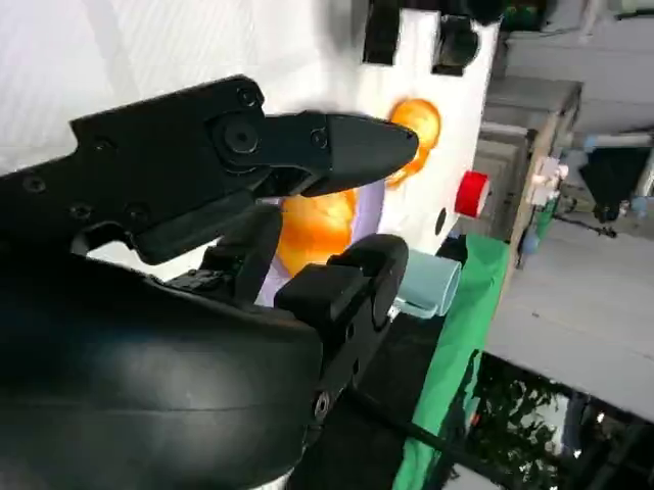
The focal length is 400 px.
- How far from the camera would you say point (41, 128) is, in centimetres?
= 16.4
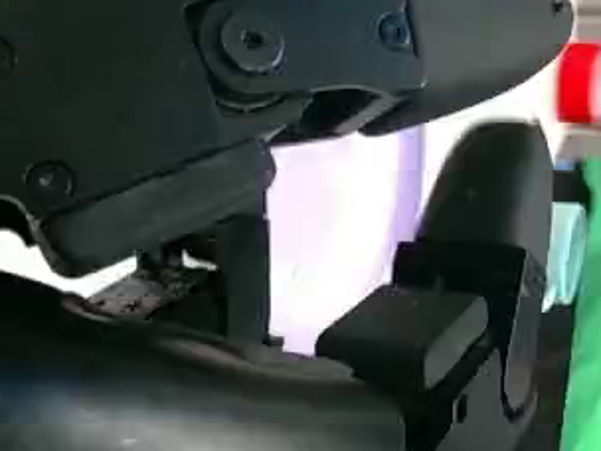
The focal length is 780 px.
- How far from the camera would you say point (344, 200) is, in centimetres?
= 43.0
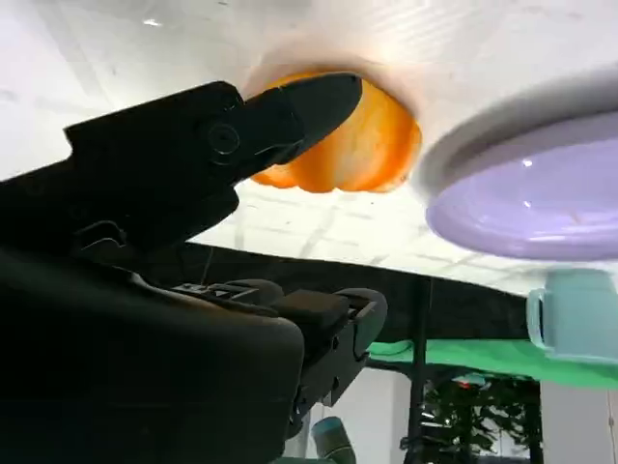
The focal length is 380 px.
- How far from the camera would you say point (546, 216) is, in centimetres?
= 29.3
